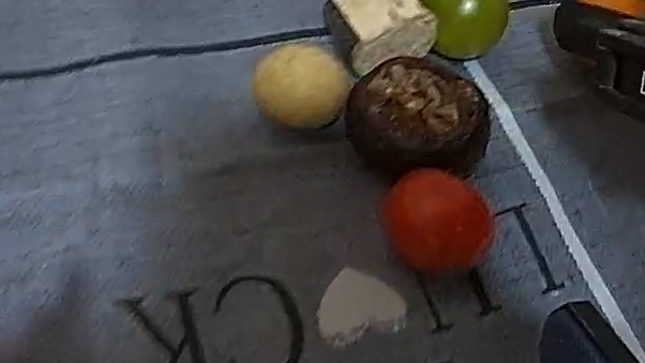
Is the small yellow fruit at column 300, row 87 too wide for a 1 cm grip? Write 1 for yes and 0 for no. 1
The red tomato at column 437, row 221 doesn't move. Which way, right or left, does the small yellow fruit at column 300, row 87 need to travel in the image to reach it? right
To reach the small yellow fruit at column 300, row 87, which vertical direction in the picture must the red tomato at column 437, row 221 travel? up
Looking at this image, is the red tomato at column 437, row 221 too wide for a gripper whose fingers open to 7 cm? Write 1 for yes and 0 for no. 0
